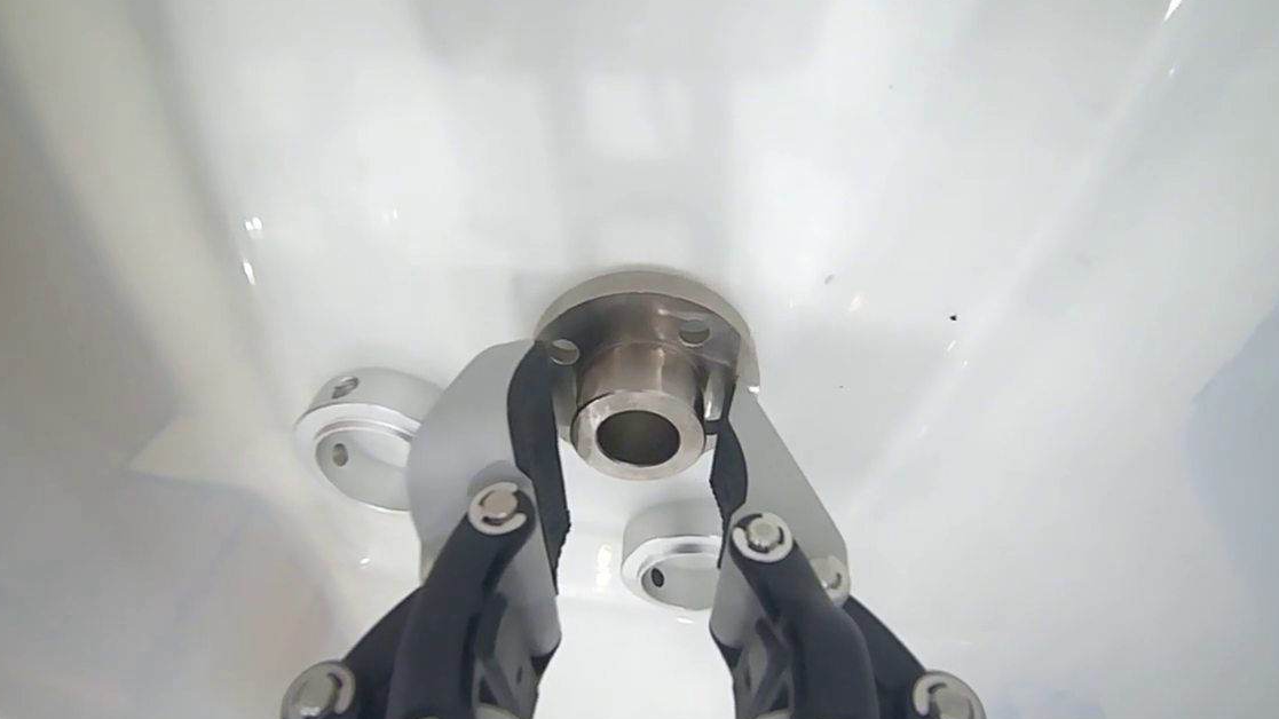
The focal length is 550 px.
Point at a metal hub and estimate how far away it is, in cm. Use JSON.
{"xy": [646, 350], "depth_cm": 11.9}
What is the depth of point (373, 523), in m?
0.195
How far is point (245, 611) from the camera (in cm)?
17.7
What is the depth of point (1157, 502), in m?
0.159
